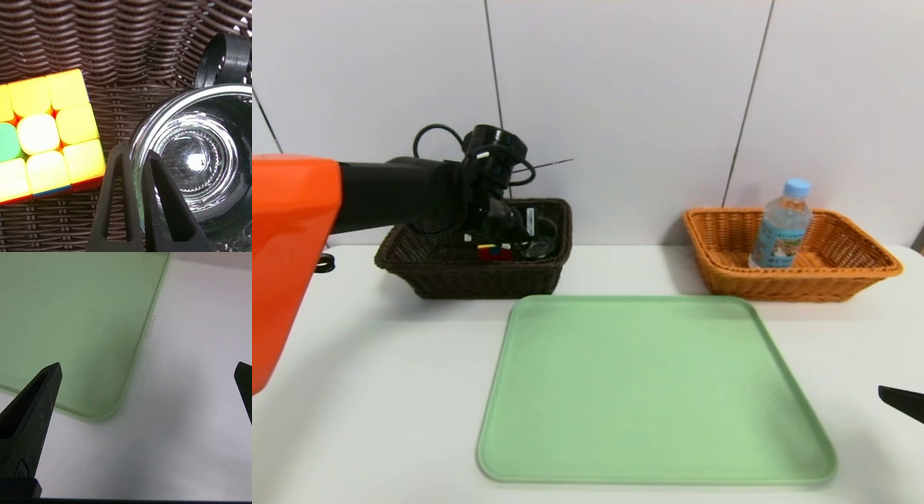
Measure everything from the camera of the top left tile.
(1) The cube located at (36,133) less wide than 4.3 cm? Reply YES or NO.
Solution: YES.
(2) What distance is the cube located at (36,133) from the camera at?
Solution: The cube located at (36,133) appears at a camera distance of 13.7 cm.
